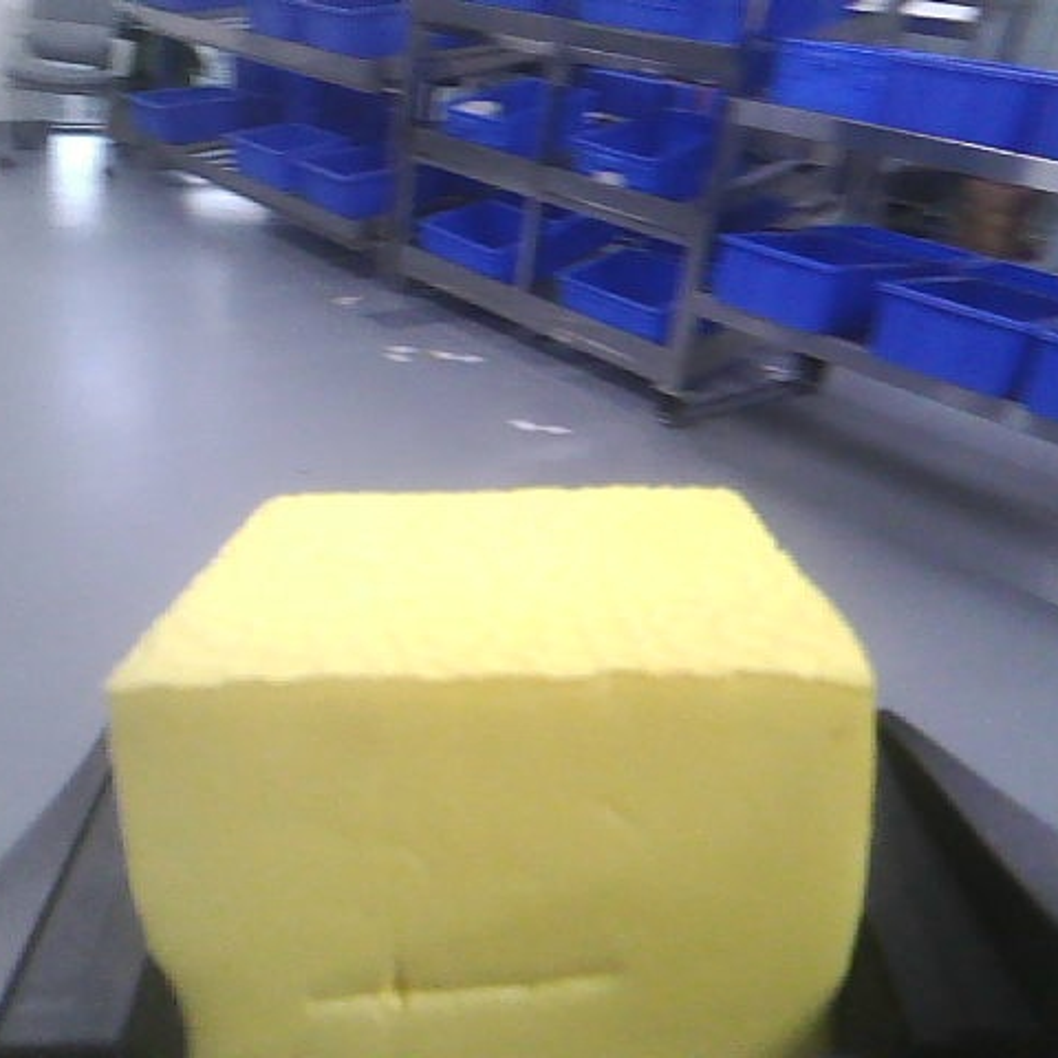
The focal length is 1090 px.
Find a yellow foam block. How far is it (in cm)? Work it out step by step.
Location: (494, 774)
Edge pixels: (115, 771), (873, 771)
Span in the image = 873 - 115 = 758 px
Actual span ~ 5.7 cm
Distance from the camera = focal length * actual span / span in the image = 1090 * 5.7 / 758 = 8.2 cm
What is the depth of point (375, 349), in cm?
313.9
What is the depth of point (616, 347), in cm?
302.6
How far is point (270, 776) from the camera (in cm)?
7.9
